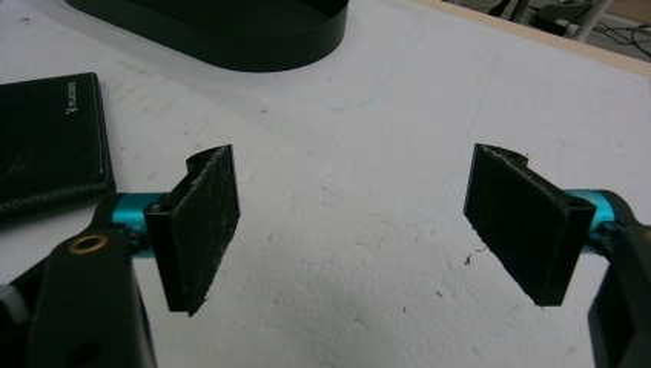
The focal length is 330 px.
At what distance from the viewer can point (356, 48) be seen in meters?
0.29

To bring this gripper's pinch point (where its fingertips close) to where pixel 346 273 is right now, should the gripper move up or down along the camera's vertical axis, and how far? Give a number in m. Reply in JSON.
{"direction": "down", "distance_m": 0.037}

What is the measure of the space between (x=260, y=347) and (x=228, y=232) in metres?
0.07

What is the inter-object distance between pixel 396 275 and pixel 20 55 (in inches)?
12.32

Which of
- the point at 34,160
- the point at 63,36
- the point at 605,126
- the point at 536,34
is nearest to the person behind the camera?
the point at 34,160

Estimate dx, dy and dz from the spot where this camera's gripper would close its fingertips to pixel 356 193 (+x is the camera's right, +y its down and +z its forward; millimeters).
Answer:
(10, -1, 80)

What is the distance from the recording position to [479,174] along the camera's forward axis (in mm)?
103

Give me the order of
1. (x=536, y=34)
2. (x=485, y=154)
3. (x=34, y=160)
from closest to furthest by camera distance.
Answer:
(x=485, y=154)
(x=34, y=160)
(x=536, y=34)

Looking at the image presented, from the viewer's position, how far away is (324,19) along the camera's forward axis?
0.31 metres

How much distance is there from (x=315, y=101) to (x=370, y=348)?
165mm

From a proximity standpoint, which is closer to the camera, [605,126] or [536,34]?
[605,126]

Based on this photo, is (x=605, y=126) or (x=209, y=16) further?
(x=209, y=16)

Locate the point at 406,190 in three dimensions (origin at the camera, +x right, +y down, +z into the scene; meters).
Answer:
(0.048, 0.004, 0.196)

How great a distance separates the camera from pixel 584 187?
207 millimetres

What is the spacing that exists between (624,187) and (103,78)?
0.36 metres

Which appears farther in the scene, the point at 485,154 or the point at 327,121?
the point at 327,121

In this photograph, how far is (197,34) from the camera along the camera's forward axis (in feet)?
0.80

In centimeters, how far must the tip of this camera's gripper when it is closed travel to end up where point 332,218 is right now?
7.0

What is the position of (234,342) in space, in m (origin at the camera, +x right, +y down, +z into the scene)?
(-0.038, 0.067, 0.140)

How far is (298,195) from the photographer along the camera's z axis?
0.19 metres

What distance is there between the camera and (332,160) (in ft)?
0.68

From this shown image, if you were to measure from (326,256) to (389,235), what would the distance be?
0.118 ft

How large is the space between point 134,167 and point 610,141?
1.044 ft

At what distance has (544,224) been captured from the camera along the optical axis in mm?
77

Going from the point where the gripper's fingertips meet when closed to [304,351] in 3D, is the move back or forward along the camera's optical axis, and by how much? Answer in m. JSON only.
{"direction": "forward", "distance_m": 0.028}

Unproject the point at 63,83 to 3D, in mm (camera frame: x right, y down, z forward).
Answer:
(-170, -65, 216)

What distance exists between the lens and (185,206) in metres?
0.07
